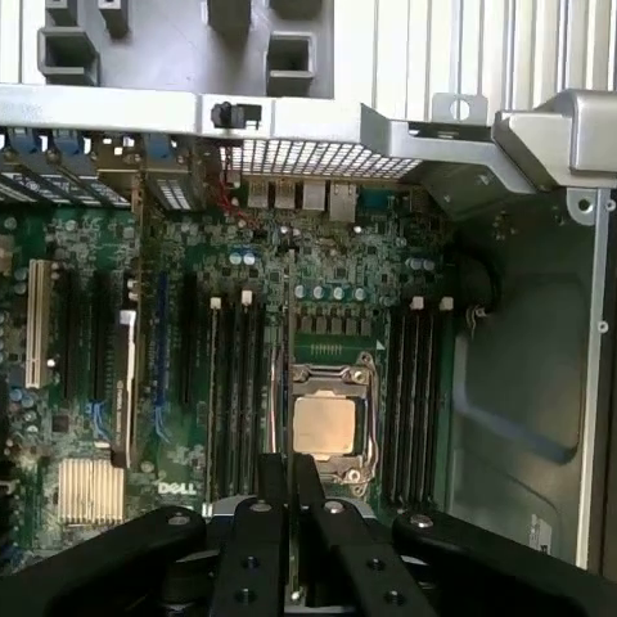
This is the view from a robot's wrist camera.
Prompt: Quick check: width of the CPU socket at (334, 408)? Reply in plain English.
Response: Measured across, the CPU socket at (334, 408) comes to 5.9 centimeters.

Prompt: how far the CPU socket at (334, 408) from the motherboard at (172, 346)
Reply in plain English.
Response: A straight line from the CPU socket at (334, 408) to the motherboard at (172, 346) would be 12.0 centimeters long.

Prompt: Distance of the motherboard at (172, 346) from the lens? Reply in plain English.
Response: From where the picture was taken, the motherboard at (172, 346) is about 35.2 centimeters away.

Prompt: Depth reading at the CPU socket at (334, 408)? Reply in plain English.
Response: The camera is separated from the CPU socket at (334, 408) by 34.8 centimeters.

